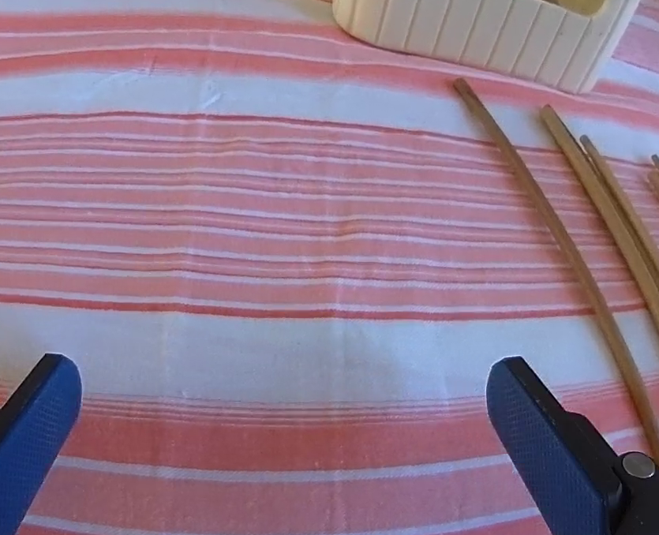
What distance is the point at (157, 389) from the camera at?
1) 6 cm
2) 12 cm
2
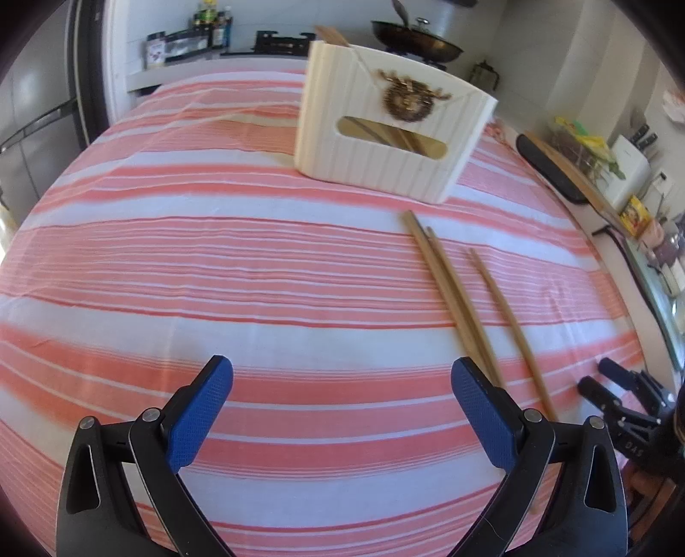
What distance is the point at (233, 314) from the camera at?
1) 25 cm
2) 14 cm
2
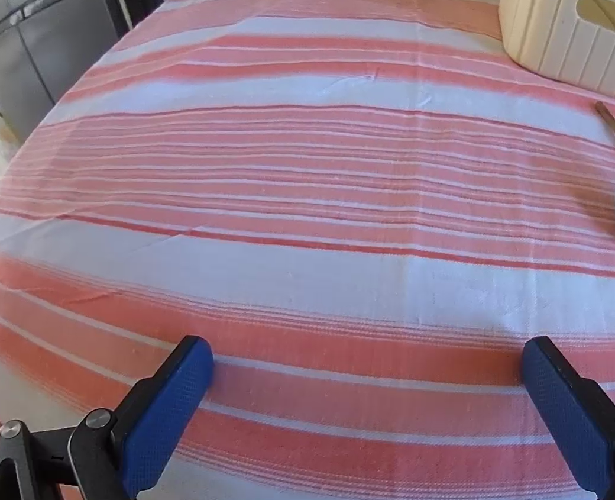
What distance is the point at (602, 421) from the camera at?
1) 9 cm
2) 5 cm
2
